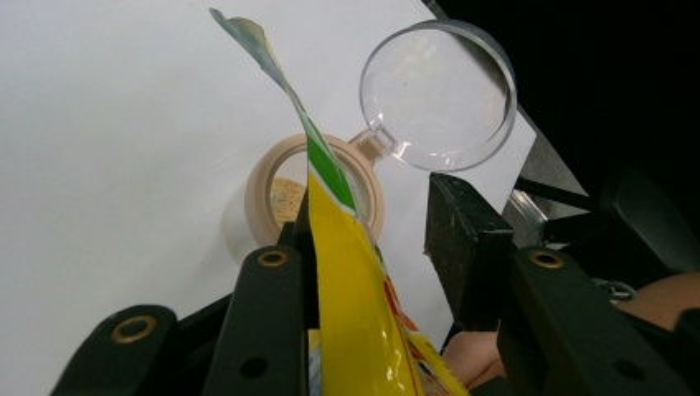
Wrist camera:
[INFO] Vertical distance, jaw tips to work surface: 17.6 cm
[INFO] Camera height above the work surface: 26.8 cm
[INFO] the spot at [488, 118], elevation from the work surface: 15.8 cm
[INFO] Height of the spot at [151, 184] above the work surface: 0.0 cm
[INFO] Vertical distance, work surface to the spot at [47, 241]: 0.0 cm
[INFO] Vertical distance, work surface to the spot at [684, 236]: 10.1 cm
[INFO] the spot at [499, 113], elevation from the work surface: 16.4 cm
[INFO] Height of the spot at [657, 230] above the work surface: 9.8 cm
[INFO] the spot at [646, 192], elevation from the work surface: 9.6 cm
